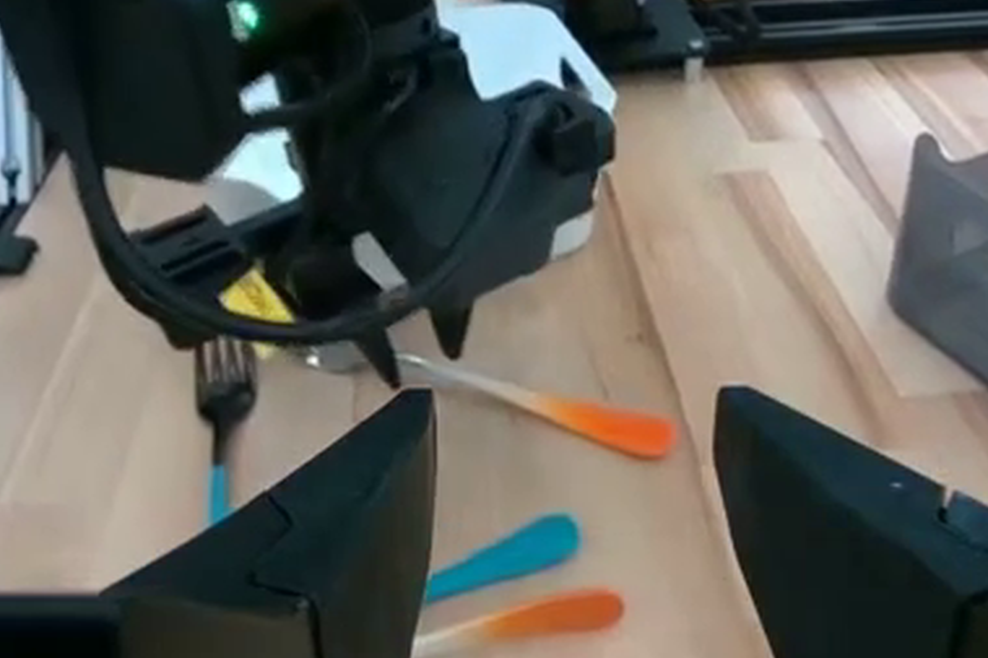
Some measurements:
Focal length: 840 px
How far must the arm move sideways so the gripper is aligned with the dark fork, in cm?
13.4 cm to the left
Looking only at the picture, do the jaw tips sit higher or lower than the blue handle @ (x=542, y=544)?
higher
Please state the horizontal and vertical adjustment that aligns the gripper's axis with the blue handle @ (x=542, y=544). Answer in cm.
0.1 cm to the right / 14.3 cm down
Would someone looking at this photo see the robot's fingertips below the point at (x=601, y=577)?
no
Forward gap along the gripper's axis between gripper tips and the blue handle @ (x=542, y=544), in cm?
about 15.4 cm
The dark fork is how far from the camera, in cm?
about 35.6 cm
